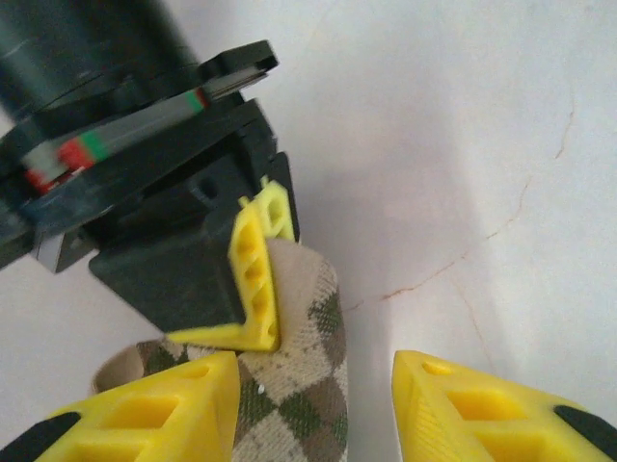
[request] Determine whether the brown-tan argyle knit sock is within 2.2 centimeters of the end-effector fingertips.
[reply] nope
